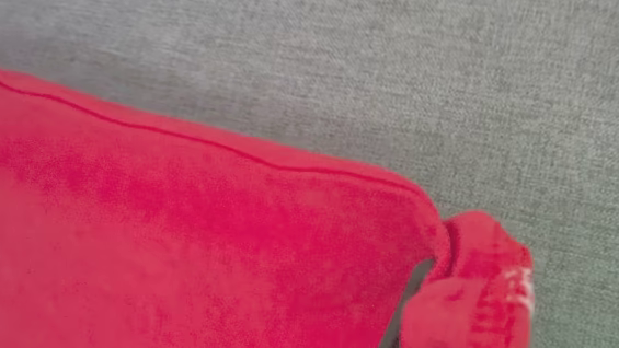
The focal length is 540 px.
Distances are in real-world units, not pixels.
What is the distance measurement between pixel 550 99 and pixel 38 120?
0.461 feet

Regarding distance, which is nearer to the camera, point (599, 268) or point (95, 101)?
point (599, 268)

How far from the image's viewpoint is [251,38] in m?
0.164

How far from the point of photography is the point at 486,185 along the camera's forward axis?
131 millimetres

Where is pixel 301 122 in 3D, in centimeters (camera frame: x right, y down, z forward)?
(-0.2, -1.4, 15.1)

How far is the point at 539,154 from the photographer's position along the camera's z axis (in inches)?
5.03

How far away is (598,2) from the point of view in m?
0.132

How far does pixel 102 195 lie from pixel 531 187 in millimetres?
114

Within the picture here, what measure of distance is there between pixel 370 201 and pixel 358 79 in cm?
3.8

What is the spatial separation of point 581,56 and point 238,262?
10.3 cm

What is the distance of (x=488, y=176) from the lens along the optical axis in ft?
0.430

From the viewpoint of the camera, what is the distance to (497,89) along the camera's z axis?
0.135 m

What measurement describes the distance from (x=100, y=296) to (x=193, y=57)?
70 mm

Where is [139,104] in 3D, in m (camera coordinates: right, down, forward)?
(-0.047, -0.020, 0.171)

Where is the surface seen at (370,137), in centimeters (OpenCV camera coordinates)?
(1.6, -1.0, 14.4)

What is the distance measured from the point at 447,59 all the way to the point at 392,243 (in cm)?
5.4

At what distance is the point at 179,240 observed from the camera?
151 millimetres

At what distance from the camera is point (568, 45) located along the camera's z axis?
0.132 metres

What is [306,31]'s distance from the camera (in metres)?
0.158
